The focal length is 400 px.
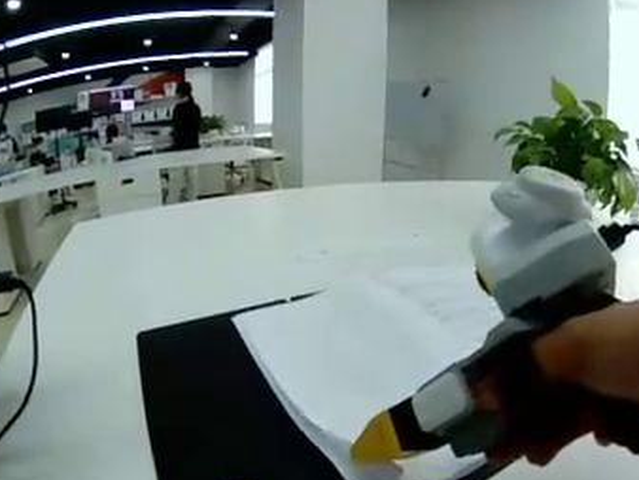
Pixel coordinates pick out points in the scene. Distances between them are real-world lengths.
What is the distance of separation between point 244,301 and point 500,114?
119.20 inches

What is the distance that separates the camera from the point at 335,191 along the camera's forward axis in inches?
45.90

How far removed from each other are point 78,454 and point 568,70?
3116mm

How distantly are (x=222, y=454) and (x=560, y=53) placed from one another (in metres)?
3.108

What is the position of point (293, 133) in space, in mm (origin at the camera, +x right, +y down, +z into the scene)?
(-200, -836, 3020)

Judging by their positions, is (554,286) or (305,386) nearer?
(554,286)

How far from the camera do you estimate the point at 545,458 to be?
16.7 centimetres

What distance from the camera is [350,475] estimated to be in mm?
226

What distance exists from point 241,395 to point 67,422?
0.161 metres

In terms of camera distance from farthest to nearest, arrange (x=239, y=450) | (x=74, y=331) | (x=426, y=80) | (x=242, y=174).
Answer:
1. (x=242, y=174)
2. (x=426, y=80)
3. (x=74, y=331)
4. (x=239, y=450)

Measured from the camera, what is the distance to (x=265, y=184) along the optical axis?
477.8 centimetres

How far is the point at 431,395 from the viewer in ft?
0.586

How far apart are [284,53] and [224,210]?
2530 millimetres

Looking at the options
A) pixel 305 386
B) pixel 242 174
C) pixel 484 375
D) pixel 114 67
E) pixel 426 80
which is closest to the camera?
pixel 484 375

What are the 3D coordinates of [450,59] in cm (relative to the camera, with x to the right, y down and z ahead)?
(115.7, -170.3, 325.5)

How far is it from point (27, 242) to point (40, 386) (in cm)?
314.1

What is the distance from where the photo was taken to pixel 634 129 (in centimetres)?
188.5

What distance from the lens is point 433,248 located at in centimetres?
68.0

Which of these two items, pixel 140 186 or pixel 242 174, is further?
pixel 242 174

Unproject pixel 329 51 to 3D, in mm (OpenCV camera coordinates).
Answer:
(63, -1456, 2818)

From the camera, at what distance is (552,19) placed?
7.419 feet

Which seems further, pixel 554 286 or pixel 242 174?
pixel 242 174

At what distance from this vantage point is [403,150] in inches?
155.08
